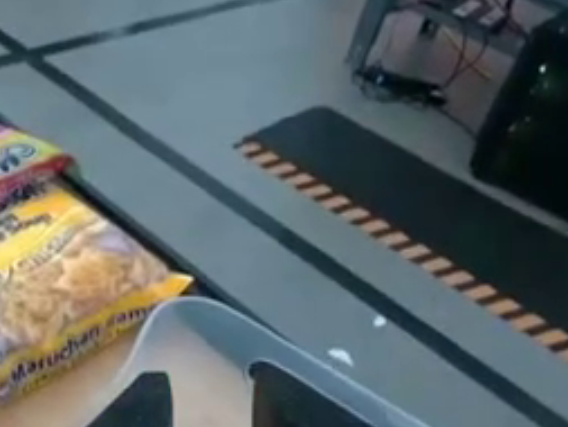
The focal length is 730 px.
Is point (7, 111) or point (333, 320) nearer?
point (333, 320)

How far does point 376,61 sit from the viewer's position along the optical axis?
2894 mm

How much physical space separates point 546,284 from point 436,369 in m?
0.526

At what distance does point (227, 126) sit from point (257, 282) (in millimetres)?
710

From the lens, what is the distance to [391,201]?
2179 mm

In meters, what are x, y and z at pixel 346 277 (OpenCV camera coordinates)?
(0.145, 0.160, 1.852)

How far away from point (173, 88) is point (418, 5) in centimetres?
96.8

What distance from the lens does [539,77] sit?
226.1 cm

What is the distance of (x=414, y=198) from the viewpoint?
7.285 ft

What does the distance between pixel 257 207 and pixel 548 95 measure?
0.903m

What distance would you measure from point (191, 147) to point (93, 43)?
2.242 feet

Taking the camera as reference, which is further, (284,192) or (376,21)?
(376,21)

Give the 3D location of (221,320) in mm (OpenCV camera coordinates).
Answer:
(-34, 56, 381)

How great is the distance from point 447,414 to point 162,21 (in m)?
1.881

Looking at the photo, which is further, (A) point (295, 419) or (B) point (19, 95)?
(B) point (19, 95)

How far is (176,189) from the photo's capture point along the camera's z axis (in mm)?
1965

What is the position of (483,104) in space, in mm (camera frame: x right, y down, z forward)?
(687, -380, 2826)

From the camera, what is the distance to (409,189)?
2260mm

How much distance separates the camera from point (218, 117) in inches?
91.47

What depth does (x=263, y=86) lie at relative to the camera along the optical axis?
2.582 metres

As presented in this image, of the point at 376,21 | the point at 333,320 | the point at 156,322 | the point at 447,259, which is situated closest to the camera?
the point at 156,322

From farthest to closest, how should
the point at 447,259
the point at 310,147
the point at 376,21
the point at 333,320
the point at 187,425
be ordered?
the point at 376,21
the point at 310,147
the point at 447,259
the point at 333,320
the point at 187,425

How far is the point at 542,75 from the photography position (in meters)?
2.260
